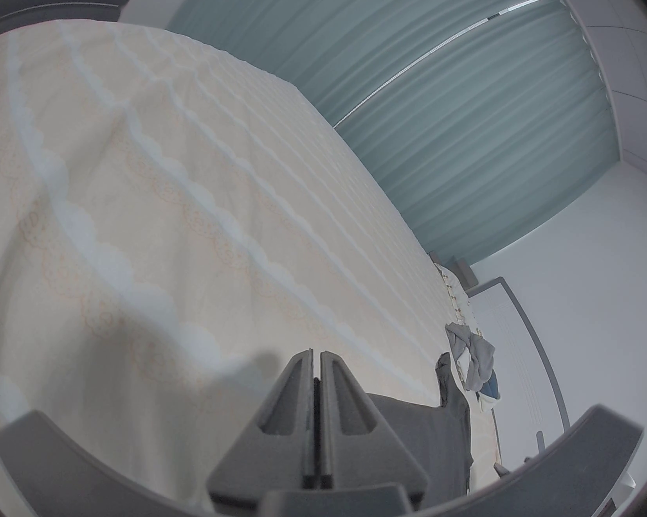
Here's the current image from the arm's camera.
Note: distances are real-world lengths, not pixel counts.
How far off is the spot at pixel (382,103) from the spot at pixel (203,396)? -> 147.3 cm
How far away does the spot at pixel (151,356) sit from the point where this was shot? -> 6.6 cm
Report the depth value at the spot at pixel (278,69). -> 98.9 cm
